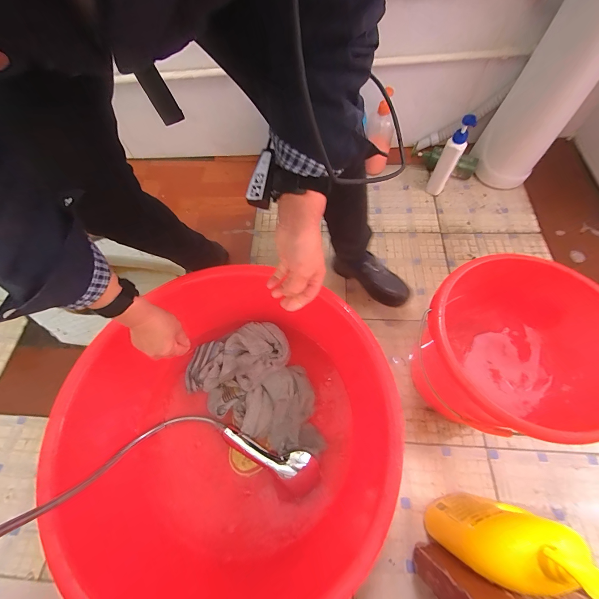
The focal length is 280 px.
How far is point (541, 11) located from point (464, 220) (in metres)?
0.487

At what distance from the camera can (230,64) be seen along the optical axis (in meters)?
0.418

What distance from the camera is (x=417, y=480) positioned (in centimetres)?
59.8

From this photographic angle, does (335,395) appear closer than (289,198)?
No

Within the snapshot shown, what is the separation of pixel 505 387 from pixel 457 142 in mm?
649

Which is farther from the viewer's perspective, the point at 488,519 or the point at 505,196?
the point at 505,196

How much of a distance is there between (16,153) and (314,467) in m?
0.651

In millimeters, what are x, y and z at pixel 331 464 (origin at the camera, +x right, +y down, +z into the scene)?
(65, 337, 578)

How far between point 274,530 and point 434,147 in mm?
1126

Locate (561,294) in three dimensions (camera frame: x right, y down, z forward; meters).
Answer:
(0.494, -0.009, 0.533)

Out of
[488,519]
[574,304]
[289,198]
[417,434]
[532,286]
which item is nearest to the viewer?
[289,198]

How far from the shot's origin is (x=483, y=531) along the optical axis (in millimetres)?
418

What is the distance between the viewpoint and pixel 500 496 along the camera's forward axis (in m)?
0.585

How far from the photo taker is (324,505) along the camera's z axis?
1.784 ft

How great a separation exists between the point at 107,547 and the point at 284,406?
0.367 metres

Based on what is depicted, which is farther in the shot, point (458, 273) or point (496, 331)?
point (496, 331)

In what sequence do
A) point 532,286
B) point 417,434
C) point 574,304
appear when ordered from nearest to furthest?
point 574,304 < point 532,286 < point 417,434

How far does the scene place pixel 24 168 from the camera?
271 millimetres

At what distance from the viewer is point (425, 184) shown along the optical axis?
3.090 feet

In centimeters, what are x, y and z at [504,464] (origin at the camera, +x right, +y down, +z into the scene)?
(44.2, 35.7, 61.1)

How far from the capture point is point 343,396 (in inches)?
24.71

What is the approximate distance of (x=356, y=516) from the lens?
0.518 metres

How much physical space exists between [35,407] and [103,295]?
68.6cm
